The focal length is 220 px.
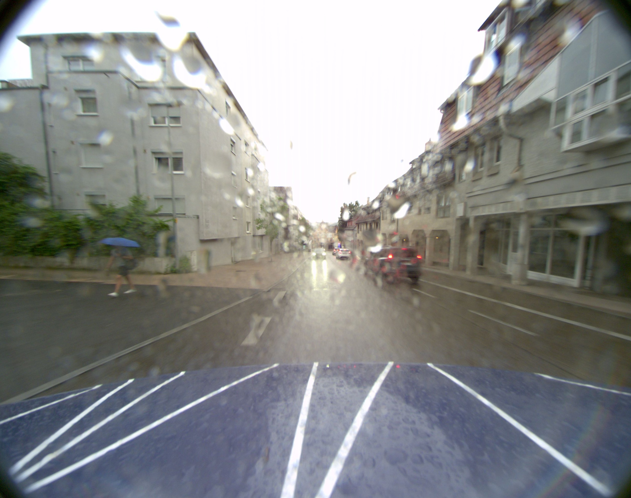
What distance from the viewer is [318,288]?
29.7ft

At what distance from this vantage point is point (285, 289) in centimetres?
910

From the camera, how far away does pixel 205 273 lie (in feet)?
41.1

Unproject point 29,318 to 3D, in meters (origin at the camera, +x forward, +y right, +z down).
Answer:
(4.92, -6.38, 1.49)

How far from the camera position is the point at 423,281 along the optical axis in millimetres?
8526

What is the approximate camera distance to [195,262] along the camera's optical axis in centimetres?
1224

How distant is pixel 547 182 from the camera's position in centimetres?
798

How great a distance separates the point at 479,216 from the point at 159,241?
52.6 feet

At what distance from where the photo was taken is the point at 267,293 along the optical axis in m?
8.58

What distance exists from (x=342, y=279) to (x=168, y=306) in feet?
25.0

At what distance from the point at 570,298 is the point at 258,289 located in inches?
433

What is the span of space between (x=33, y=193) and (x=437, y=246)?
29.1 meters

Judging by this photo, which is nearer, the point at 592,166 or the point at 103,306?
the point at 103,306

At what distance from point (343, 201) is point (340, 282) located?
7020cm

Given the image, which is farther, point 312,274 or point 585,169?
point 312,274

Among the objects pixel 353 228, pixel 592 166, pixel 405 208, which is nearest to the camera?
pixel 592 166

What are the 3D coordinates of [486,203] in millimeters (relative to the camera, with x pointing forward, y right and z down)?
(11003, 8417, -2371)

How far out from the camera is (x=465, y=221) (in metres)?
14.6

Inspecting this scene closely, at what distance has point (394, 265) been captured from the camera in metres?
8.72

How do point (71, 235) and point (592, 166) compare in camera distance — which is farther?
point (71, 235)

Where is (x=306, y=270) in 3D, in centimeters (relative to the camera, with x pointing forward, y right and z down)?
(1648, -74, 139)

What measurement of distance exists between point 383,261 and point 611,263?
7.98 m

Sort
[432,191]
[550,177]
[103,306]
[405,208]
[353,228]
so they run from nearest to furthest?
[103,306]
[550,177]
[432,191]
[405,208]
[353,228]
